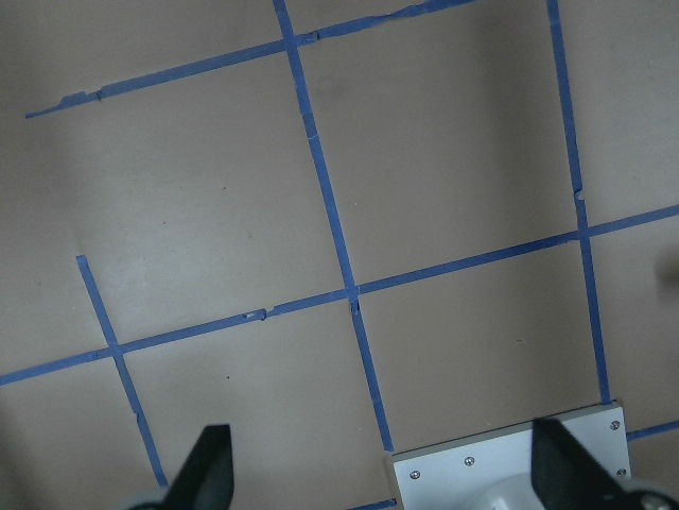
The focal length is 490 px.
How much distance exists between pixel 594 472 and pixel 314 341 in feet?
1.332

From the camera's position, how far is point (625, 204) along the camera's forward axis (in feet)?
1.602

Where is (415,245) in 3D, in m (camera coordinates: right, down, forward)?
(0.073, -0.009, 0.490)

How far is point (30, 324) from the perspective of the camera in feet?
1.617

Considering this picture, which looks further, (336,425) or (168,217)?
(336,425)

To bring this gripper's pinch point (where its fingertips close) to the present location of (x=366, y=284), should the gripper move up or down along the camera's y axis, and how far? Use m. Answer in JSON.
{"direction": "up", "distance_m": 0.028}

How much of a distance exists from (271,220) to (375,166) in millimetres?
113

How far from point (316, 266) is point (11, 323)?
0.312 m

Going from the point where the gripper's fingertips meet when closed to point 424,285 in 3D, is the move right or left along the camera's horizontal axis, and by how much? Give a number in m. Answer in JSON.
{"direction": "right", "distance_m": 0.072}

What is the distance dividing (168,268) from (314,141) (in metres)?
0.189

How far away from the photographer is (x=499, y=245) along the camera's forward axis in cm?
49.3

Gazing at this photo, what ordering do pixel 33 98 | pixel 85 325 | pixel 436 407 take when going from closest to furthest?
pixel 33 98, pixel 85 325, pixel 436 407

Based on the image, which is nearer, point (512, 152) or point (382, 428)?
point (512, 152)

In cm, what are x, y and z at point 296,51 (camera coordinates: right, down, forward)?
(-4.1, -18.4, 44.6)

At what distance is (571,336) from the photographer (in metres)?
0.517

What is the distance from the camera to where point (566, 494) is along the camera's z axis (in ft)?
0.403

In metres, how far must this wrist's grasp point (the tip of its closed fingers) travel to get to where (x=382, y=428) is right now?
0.396

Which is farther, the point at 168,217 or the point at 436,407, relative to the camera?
the point at 436,407

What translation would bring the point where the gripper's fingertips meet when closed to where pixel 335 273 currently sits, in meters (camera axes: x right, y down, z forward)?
(-0.018, -0.039, 0.333)

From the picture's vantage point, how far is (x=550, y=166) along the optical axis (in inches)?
18.79

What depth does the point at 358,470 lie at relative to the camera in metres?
0.543

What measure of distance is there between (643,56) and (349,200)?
30.5cm

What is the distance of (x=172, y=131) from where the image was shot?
45.7 cm

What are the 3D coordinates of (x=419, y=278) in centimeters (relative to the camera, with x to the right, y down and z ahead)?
(7.8, 2.4, 49.8)

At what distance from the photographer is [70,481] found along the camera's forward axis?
534 millimetres

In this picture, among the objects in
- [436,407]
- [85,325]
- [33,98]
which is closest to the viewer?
[33,98]

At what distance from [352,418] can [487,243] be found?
0.232m
